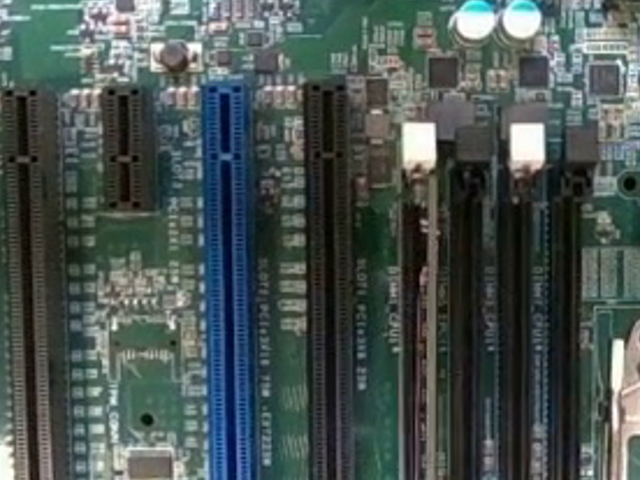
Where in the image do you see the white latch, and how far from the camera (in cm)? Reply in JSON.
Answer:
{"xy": [418, 144], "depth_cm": 17.4}

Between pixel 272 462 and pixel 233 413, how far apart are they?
1.6cm

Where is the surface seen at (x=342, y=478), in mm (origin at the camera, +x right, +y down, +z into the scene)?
(5, 49, 185)

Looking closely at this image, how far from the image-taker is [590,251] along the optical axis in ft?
0.62

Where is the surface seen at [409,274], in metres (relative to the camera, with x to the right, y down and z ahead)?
(0.019, 0.007, 0.190)

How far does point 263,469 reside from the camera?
0.19 m

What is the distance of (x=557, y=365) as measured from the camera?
0.19 metres

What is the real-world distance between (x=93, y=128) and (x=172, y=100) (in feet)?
0.06

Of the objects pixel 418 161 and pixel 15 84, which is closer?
pixel 418 161

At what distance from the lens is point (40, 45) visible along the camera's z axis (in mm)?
196

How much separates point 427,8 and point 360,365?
7.6 cm

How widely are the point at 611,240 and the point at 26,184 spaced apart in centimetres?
12.0

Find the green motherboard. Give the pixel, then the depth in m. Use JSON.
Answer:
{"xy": [149, 8], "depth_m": 0.195}

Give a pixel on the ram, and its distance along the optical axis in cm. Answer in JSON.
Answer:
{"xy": [418, 358], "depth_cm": 19.0}

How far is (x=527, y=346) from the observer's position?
0.19m

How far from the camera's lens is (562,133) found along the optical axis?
0.19m

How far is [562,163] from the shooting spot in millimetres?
179

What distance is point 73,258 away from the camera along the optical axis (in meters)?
0.20
